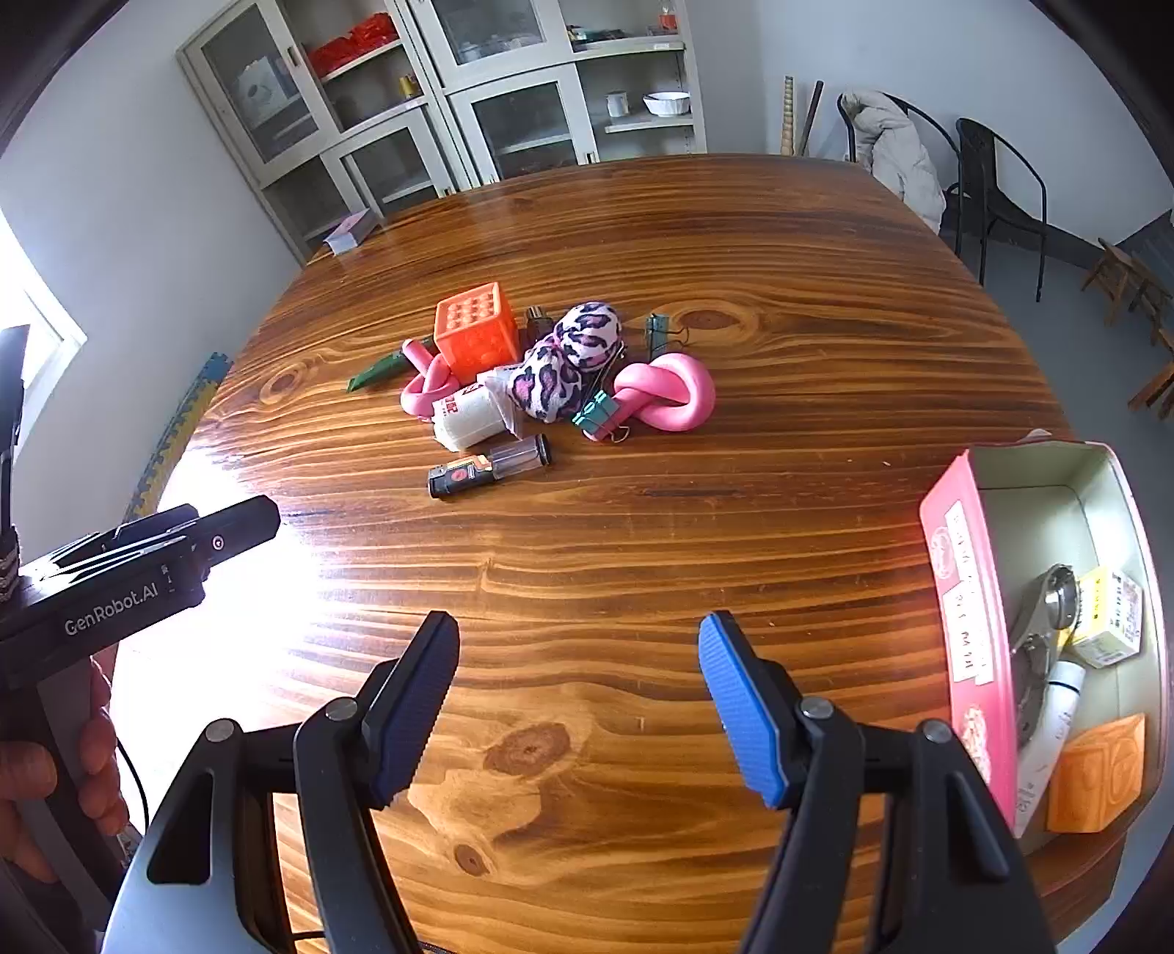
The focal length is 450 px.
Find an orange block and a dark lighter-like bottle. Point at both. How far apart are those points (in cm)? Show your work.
Orange block: pixel (475, 336), depth ≈ 30.3 cm
Dark lighter-like bottle: pixel (503, 461), depth ≈ 28.0 cm
Difference in the image plane ≈ 9.7 cm
Depth difference = 30.3 - 28.0 = 2.3 cm
Total distance = sqrt(difference in the image plane^2 + depth difference^2) = sqrt(9.7^2 + 2.3^2) = 10.0 cm
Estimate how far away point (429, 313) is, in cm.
41.2
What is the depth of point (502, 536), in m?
0.264
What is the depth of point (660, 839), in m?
0.166
